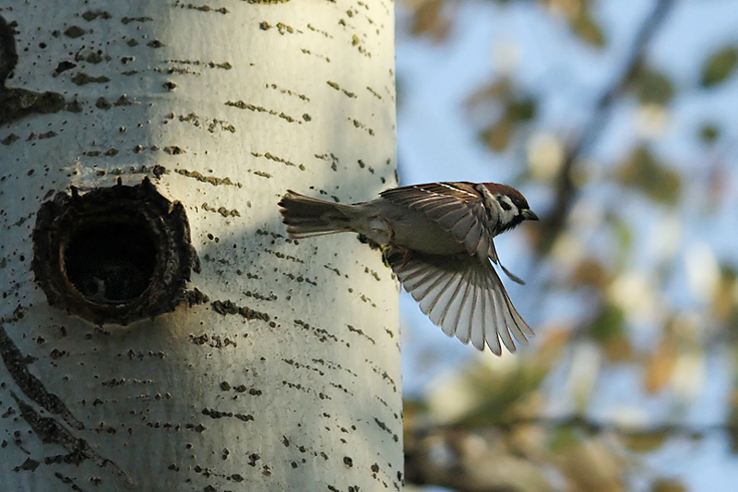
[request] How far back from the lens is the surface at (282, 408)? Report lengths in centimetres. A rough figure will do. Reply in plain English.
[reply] The surface at (282, 408) sits 54 cm from the camera.
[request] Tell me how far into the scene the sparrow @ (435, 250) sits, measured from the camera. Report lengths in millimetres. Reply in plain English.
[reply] Looking through the camera, the sparrow @ (435, 250) is about 774 mm away.
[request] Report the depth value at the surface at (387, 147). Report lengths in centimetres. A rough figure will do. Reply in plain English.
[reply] The distance from the camera to the surface at (387, 147) is 62 cm.
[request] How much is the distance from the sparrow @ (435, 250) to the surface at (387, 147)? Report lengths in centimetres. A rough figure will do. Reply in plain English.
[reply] The distance of the sparrow @ (435, 250) from the surface at (387, 147) is about 16 cm.
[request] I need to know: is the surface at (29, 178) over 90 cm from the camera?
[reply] no
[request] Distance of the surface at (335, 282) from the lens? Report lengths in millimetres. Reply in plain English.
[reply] The range from the camera to the surface at (335, 282) is 574 mm.
